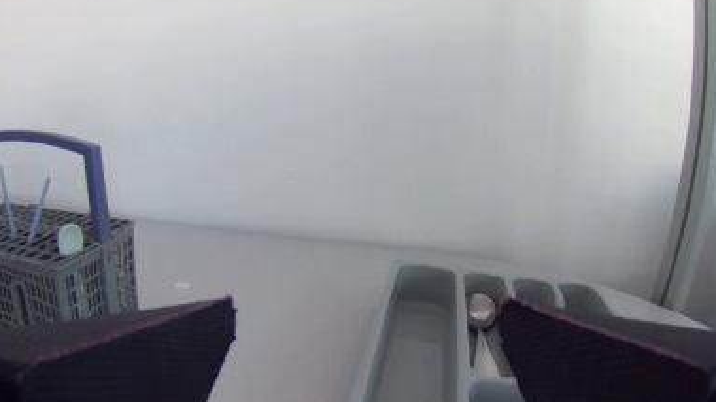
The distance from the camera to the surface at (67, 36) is 0.750 metres.
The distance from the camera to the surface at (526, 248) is 0.822 metres.
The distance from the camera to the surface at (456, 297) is 0.476 metres.
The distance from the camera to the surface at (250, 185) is 0.809 metres.
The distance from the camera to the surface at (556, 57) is 0.740 metres.
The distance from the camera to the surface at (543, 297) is 0.516 metres.
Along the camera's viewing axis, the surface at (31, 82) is 0.771 metres out.
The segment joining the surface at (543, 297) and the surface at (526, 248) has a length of 0.322 metres.
